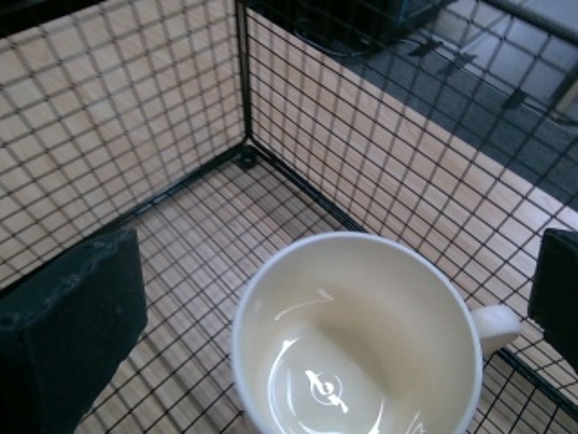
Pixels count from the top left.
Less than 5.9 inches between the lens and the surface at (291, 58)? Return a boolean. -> false
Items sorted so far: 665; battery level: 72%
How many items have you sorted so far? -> I have sorted 665 items so far.
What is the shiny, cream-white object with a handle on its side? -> A mug
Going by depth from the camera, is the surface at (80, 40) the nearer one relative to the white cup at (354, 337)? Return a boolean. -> false
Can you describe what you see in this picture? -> A cream-white mug sits in a black wire mesh basket on a light wooden surface, with dark gripper fingers on either side.
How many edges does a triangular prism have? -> A triangular prism has nine edges.
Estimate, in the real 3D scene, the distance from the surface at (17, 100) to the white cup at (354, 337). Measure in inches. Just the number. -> 13.1
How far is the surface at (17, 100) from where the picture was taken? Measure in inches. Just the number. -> 13.0
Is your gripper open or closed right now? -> My gripper is open.
